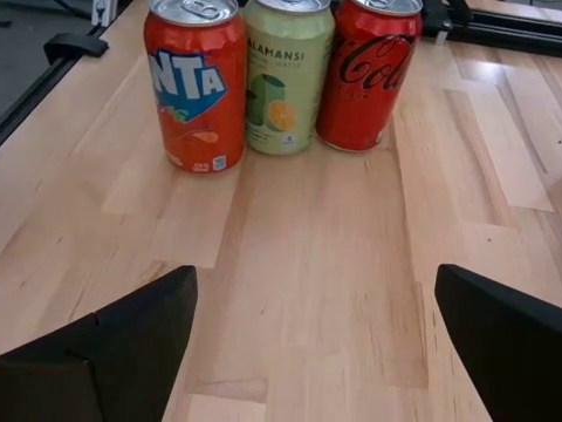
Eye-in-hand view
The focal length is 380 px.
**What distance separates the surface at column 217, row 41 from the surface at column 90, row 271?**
16.6 cm

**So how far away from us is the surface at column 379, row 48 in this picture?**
26.8 cm

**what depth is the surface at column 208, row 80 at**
24.2 cm

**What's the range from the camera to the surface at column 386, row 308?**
25.0 cm

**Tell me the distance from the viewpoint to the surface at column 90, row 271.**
24.7 cm

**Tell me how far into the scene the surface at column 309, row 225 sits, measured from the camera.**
28.9 cm

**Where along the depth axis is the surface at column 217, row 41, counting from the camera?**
23.0 cm

